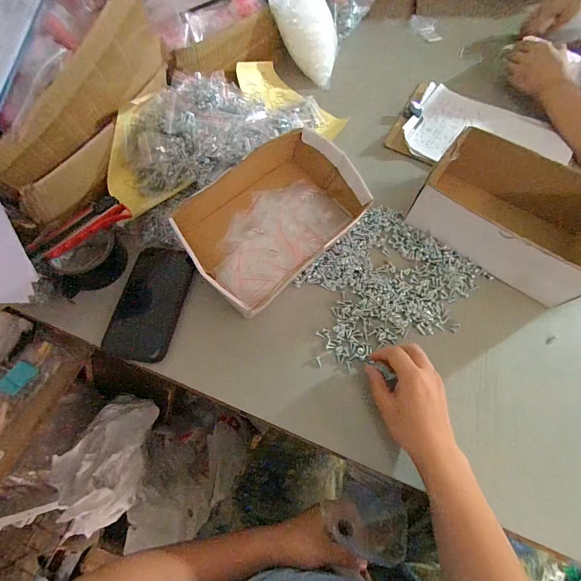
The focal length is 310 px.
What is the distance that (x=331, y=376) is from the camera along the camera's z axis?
402 millimetres

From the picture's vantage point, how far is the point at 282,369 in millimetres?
407

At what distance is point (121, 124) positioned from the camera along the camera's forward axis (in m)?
0.436

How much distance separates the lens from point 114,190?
1.599 ft

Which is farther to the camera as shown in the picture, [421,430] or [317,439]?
[317,439]

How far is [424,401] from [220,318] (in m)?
0.270

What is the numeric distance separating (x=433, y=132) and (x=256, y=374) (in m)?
0.570

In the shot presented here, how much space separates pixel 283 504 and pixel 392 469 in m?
0.221

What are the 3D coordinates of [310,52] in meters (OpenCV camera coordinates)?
(0.040, -0.474, 0.624)

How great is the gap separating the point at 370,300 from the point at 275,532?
316mm

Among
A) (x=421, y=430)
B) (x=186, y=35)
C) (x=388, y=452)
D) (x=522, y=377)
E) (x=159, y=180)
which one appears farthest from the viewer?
(x=186, y=35)

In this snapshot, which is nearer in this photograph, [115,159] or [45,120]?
[45,120]

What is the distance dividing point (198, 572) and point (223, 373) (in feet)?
0.680

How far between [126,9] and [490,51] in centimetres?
82.0

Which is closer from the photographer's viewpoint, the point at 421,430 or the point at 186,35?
the point at 421,430

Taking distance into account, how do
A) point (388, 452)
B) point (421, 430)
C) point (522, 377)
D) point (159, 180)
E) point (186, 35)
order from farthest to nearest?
point (186, 35) → point (159, 180) → point (522, 377) → point (388, 452) → point (421, 430)

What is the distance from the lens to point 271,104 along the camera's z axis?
62.6 centimetres

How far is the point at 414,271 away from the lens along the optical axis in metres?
0.474

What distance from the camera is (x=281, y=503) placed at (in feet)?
1.604

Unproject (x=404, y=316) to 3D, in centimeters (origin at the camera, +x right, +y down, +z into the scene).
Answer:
(16.0, 3.6, 43.9)

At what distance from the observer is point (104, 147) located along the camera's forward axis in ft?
1.421

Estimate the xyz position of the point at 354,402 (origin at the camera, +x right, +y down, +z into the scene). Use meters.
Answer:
(0.080, 0.140, 0.393)

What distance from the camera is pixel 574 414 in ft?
1.321
